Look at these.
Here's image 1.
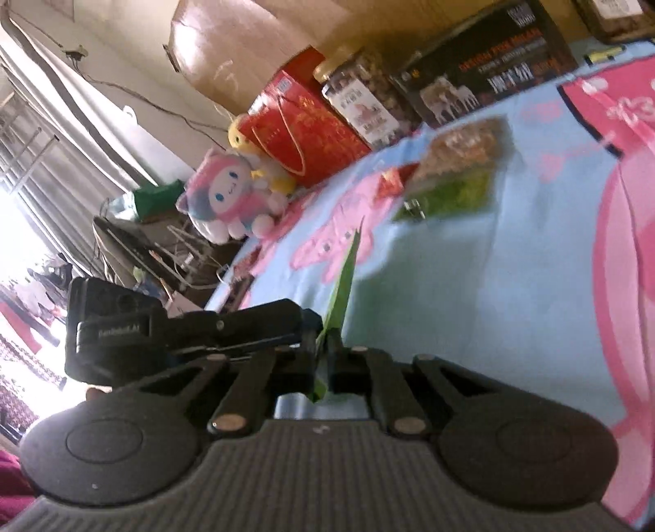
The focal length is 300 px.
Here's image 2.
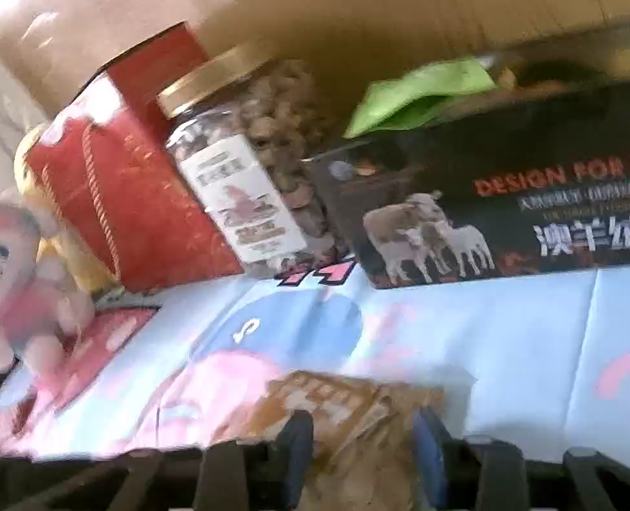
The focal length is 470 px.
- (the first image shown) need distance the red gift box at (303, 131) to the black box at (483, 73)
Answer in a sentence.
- They're about 31.6 cm apart.
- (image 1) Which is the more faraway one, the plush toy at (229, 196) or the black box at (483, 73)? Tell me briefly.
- the plush toy
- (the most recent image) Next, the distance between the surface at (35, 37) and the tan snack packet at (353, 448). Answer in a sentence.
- I get 63.5 cm.
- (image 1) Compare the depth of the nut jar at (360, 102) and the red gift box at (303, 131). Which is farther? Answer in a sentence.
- My answer is the red gift box.
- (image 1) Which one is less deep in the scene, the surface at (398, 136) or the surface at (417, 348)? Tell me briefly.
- Closer: the surface at (417, 348)
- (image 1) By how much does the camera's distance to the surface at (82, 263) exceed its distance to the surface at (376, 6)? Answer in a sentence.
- The surface at (82, 263) is farther by 110.7 cm.
